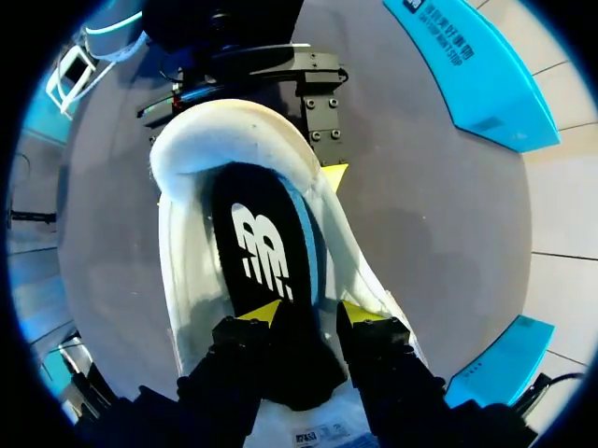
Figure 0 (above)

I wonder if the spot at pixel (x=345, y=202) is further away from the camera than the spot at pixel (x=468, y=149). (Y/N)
N.

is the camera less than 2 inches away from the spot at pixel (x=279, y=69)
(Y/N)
N.

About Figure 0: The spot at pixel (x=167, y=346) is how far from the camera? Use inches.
5.5 inches.

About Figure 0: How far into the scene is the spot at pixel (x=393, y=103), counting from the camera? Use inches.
6.8 inches.

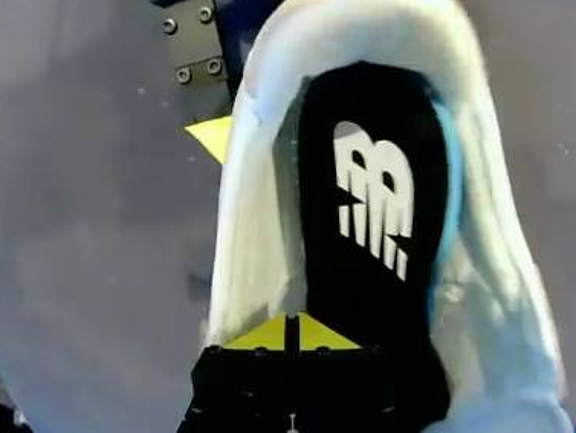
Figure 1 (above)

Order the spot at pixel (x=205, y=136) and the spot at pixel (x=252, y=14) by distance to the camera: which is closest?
The spot at pixel (x=205, y=136).

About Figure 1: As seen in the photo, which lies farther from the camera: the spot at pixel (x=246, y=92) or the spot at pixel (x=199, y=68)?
The spot at pixel (x=199, y=68).

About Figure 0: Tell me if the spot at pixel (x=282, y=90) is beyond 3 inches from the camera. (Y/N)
Y.

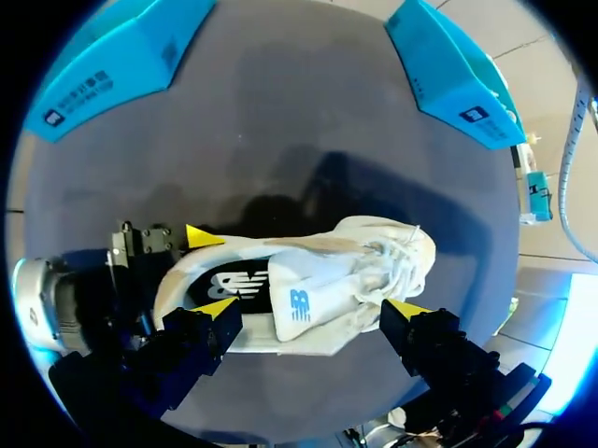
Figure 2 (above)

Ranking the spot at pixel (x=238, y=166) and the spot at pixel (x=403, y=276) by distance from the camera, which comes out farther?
The spot at pixel (x=238, y=166).

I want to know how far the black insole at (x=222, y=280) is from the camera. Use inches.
6.2 inches.

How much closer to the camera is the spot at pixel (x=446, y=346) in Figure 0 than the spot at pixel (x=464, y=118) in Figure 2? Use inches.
2.4 inches.

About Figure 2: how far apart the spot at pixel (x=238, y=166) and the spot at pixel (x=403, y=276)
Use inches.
7.9 inches.

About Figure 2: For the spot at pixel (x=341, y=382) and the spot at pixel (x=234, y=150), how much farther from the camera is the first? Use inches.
1.7 inches.

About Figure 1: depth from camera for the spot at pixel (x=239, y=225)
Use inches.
3.9 inches.

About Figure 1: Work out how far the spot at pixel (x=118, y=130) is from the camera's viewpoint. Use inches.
6.7 inches.

